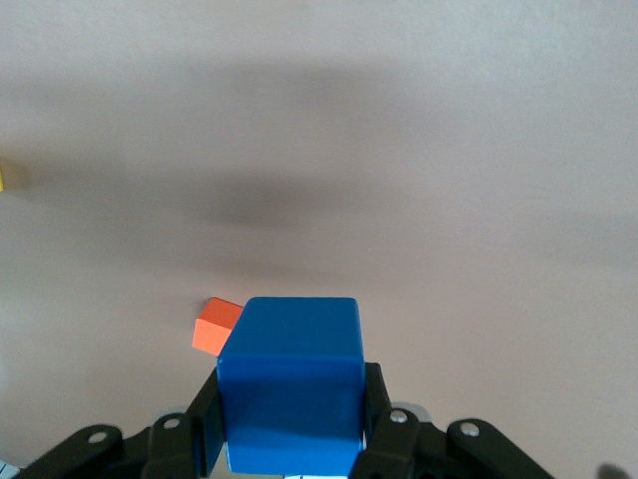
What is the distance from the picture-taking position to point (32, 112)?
0.45 metres

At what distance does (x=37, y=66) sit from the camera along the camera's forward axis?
0.42 metres

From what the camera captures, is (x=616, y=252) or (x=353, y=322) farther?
(x=616, y=252)

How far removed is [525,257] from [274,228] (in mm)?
281

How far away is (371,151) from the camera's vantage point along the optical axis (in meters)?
0.40

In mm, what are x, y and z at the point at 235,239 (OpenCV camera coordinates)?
(-105, -3, 472)

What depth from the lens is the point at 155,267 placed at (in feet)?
1.69

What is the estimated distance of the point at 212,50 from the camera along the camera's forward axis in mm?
380

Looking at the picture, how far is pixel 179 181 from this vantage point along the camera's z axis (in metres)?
0.45

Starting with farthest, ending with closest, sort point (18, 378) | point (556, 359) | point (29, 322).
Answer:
point (18, 378) > point (29, 322) > point (556, 359)

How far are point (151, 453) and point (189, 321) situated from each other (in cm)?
47.3

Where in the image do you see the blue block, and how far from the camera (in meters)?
(289, 384), 0.129 meters

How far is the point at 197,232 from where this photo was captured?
0.48 meters

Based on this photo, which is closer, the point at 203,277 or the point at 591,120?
the point at 591,120

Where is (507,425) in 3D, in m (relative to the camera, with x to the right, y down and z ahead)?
(0.256, 0.253, 0.524)

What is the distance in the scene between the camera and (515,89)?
0.35m

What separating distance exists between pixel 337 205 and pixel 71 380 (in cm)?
57.7

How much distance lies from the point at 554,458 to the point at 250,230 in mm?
525
